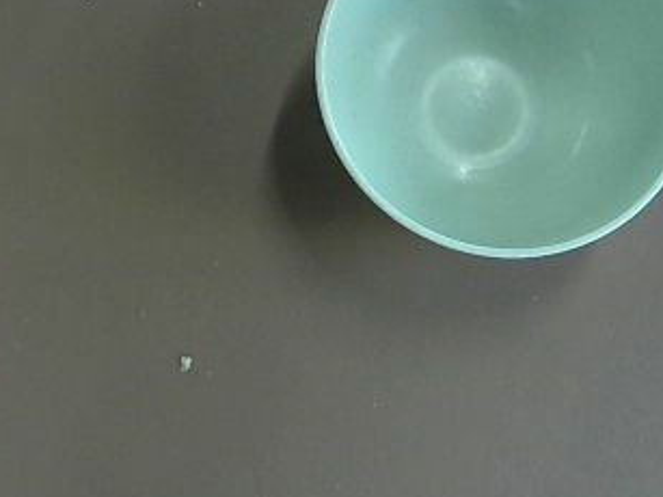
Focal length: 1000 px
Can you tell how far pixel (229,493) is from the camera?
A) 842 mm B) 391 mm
B) 391 mm
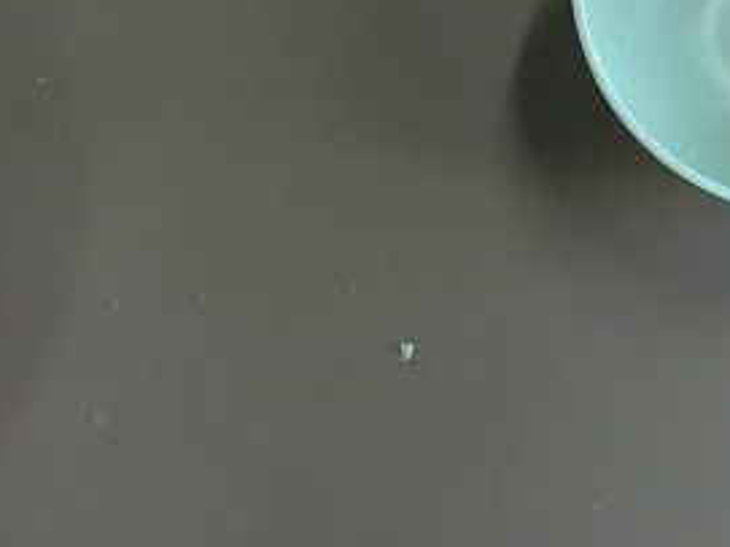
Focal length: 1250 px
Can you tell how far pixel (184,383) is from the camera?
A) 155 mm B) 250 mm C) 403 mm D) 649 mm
C) 403 mm
